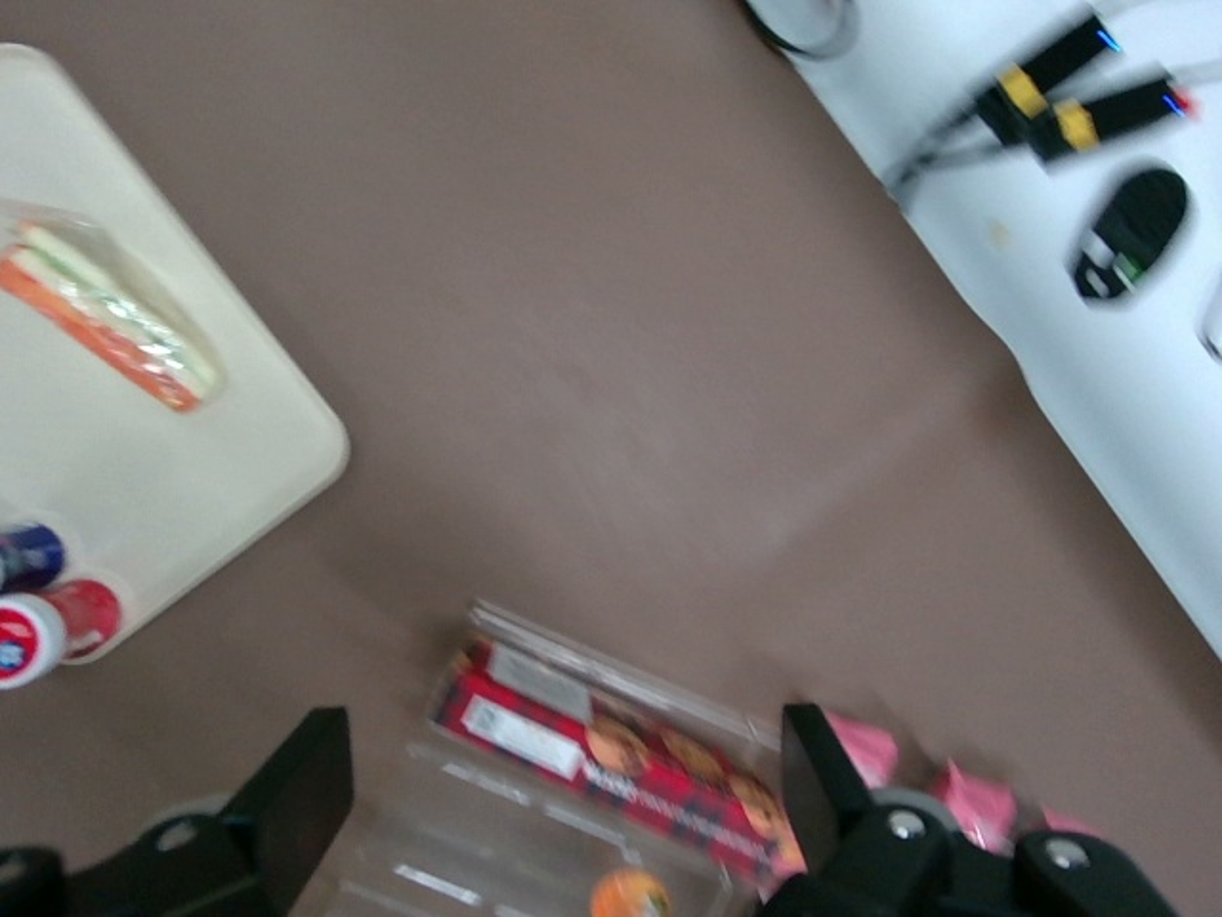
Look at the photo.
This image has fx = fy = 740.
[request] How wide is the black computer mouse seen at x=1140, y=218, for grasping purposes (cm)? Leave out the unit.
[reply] 6.3
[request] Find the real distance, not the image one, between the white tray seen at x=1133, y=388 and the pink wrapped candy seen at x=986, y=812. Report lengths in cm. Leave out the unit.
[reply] 36.5
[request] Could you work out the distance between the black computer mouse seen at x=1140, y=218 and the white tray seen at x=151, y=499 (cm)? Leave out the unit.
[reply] 80.9
